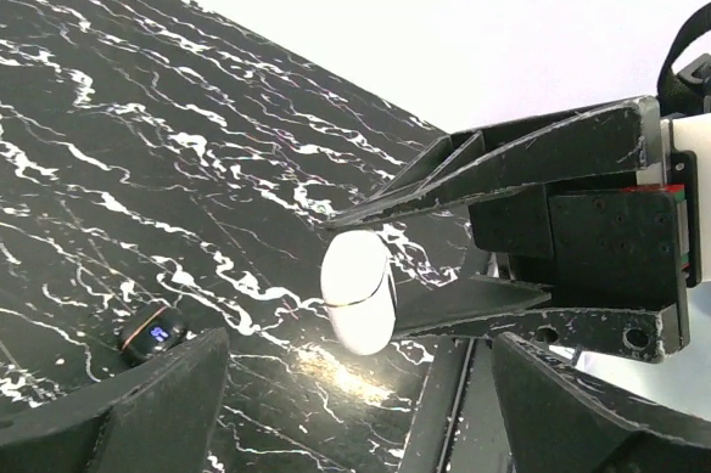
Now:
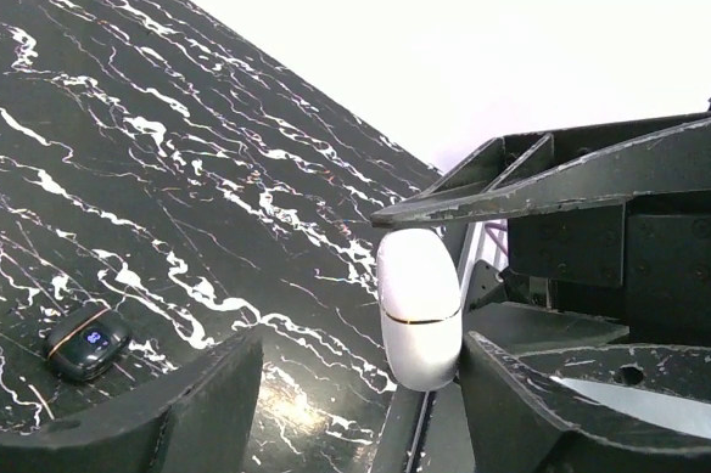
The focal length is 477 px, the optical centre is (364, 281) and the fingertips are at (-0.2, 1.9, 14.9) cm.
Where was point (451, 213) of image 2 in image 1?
[377, 216]
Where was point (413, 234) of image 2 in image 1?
[351, 235]
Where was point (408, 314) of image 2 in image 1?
[334, 301]
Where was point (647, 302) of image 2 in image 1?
[571, 270]
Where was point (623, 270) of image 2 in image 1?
[553, 243]
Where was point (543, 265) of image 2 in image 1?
[498, 242]
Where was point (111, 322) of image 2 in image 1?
[170, 318]
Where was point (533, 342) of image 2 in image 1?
[464, 311]
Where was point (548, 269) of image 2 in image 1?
[501, 245]
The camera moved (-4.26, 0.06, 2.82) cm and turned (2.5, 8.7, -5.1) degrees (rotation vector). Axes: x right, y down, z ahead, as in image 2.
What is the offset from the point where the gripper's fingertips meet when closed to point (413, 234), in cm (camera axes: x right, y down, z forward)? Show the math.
Match in image 1: (351, 235)
Lens distortion: small
With the camera's turn undone = (351, 235) rotated by (-2.5, -8.7, 5.1) degrees = (281, 251)
Disparity in x = 281 − 413 = -132 px
Pixels from centre = 281 − 364 = -83 px
Depth = (focal length × move right − pixels from centre × move ahead) ÷ disparity = (477 × (-4.26) − (-83) × 2.82) ÷ (-132) = (-2032.02 − (-234.06)) ÷ (-132) = -1797.96 ÷ (-132) = 13.6 cm
Right of the camera = (x − centre x) × depth ÷ focal length = (413 − 364) × 13.6 ÷ 477 = 1.4 cm
Down from the camera = (y − centre y) × depth ÷ focal length = (234 − 281) × 13.6 ÷ 477 = -1.3 cm
Offset = (right, down, depth) − fingertips = (1.4, -1.3, 13.6) − (-0.2, 1.9, 14.9) = (1.6, -3.2, -1.3) cm
Between the fingers? no
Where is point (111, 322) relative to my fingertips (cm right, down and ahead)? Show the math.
Match in image 1: (170, 318)
Lens distortion: small
With the camera's turn undone = (170, 318) rotated by (-2.5, -8.7, 5.1) degrees = (75, 321)
Disparity in x = 75 − 111 = -36 px
Pixels from centre = 75 − 364 = -289 px
Depth = (focal length × move right − pixels from centre × move ahead) ÷ disparity = (477 × (-4.26) − (-289) × 2.82) ÷ (-36) = (-2032.02 − (-814.98)) ÷ (-36) = -1217.04 ÷ (-36) = 33.8 cm
Right of the camera ≈ -18.1 cm
Down from the camera ≈ 3.0 cm
Offset = (right, down, depth) − fingertips = (-18.1, 3.0, 33.8) − (-0.2, 1.9, 14.9) = (-17.9, 1.1, 18.9) cm
Between the fingers? no
